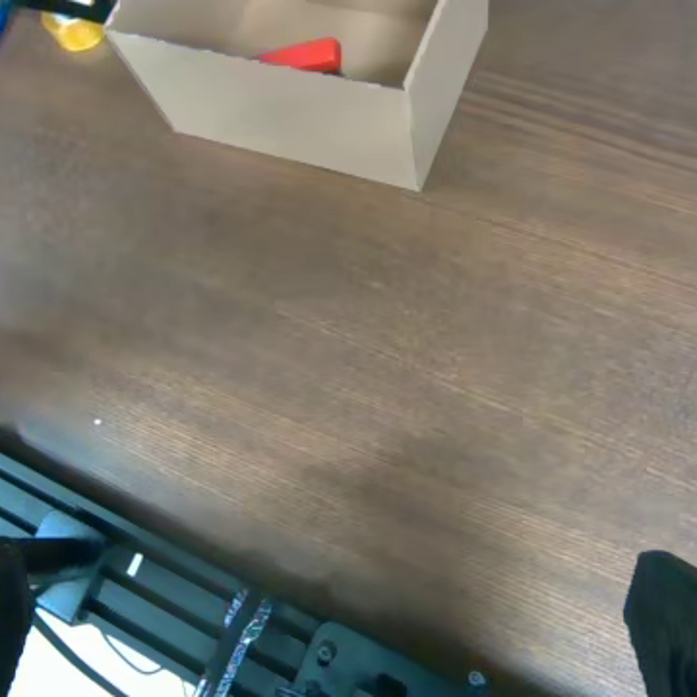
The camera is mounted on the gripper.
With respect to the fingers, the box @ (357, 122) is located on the right.
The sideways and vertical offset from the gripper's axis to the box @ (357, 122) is 0.013 m right and 0.038 m up.
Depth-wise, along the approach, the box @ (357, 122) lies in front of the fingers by 0.312 m.
